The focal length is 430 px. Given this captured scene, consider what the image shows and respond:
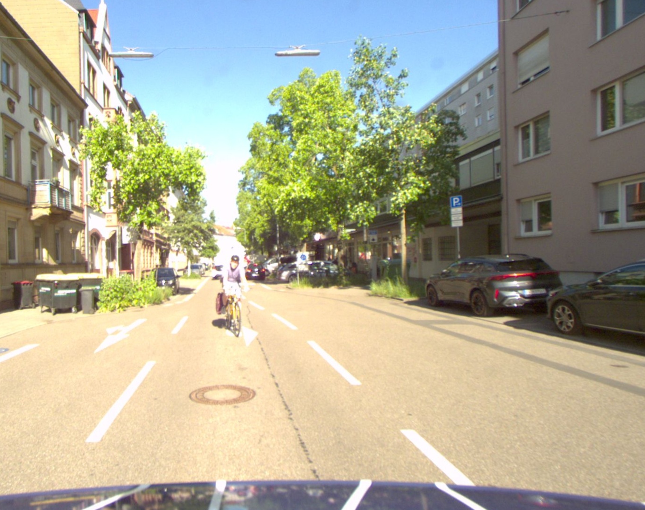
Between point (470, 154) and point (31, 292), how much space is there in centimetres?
2230

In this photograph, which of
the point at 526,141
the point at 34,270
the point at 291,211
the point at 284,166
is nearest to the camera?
the point at 34,270

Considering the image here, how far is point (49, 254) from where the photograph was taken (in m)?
17.4

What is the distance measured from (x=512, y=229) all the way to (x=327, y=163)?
397 inches

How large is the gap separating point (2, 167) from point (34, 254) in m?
3.97

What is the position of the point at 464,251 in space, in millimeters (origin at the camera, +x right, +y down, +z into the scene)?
(7936, -165, 28495)

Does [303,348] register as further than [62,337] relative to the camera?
No

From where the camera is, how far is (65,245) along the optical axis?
19.3 meters

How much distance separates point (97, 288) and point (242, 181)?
173ft

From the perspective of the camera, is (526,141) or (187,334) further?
(526,141)

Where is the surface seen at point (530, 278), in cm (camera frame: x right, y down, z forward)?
(473, 57, 1179)

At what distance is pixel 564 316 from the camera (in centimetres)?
976

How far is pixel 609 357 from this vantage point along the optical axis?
8577mm

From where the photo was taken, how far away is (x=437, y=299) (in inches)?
581

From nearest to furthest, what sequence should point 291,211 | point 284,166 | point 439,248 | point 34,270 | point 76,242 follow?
point 34,270, point 76,242, point 291,211, point 439,248, point 284,166

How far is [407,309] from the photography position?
15565mm

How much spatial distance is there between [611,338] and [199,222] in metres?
34.9

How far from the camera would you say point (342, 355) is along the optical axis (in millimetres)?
7795

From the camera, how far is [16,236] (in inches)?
578

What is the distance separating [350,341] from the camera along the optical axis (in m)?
9.21

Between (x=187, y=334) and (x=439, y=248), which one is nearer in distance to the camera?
(x=187, y=334)

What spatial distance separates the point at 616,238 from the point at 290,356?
11.1 m

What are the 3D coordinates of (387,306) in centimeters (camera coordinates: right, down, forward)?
(208, 185, 1632)
